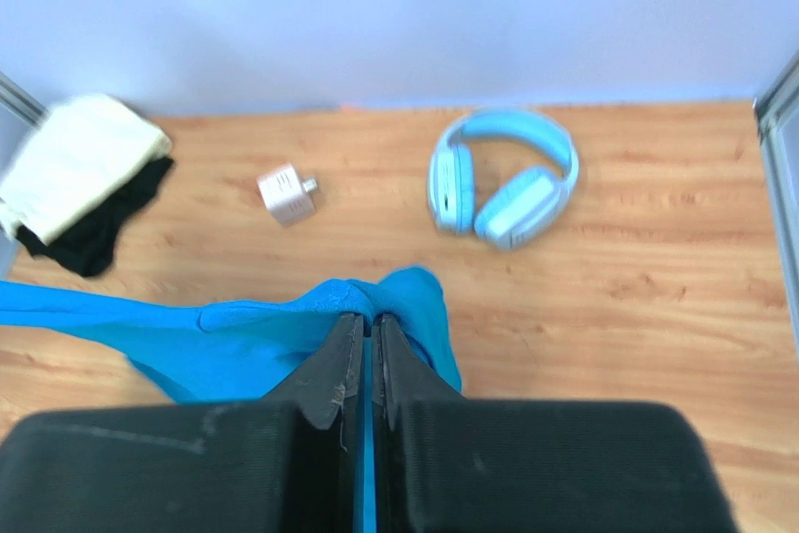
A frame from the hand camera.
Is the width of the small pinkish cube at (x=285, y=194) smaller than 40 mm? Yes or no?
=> No.
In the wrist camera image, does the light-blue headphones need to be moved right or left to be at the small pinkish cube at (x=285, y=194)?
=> Left.
